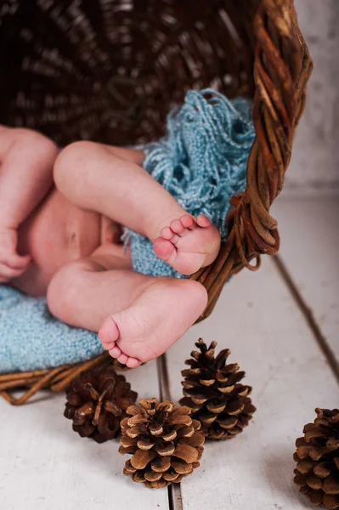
depth at the pine cone at (216, 393)	61 centimetres
pixel (3, 245) z distance from camera	70 centimetres
line length pixel (198, 257) to the pine cone at (216, 393)	9 centimetres
d(pixel (3, 245), pixel (31, 430))	14 centimetres
